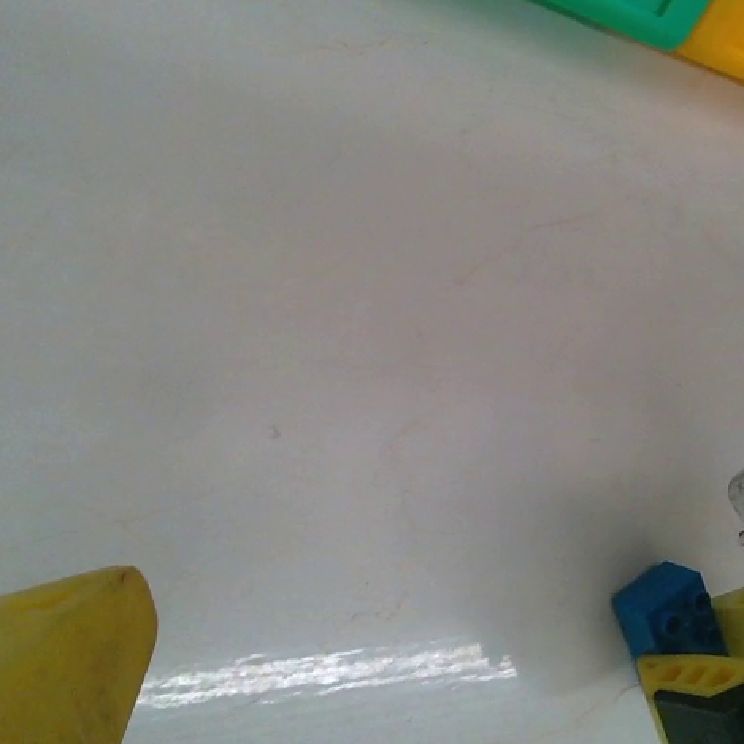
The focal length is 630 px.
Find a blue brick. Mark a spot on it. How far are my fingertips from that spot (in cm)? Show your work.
Where the fingertips would meet: at (463, 597), depth ≈ 9.4 cm
Blue brick: at (665, 608), depth ≈ 24.0 cm
Ahead = object depth - fingertip depth = 24.0 - 9.4 = 14.6 cm
Right of the fingertips ≈ 8.1 cm
Down from the fingertips ≈ 5.9 cm
Total distance = √(ahead² + right² + down²) = √(14.6² + 8.1² + 5.9²) = 17.7 cm
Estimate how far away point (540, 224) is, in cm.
24.5
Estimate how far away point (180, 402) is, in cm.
18.6
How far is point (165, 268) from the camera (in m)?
0.186
